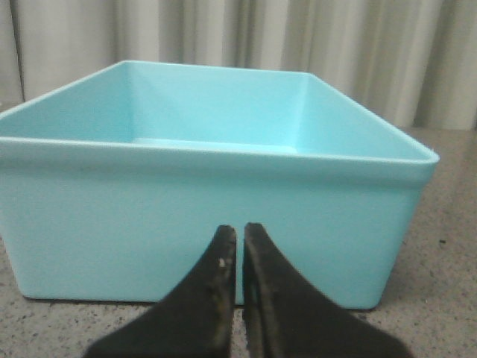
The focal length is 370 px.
Laterally, the blue box at [217, 217] lies away from the gripper tips by 0.4in left.
The remaining forward travel before the fingers are even with the blue box at [217, 217] is 3.1in.
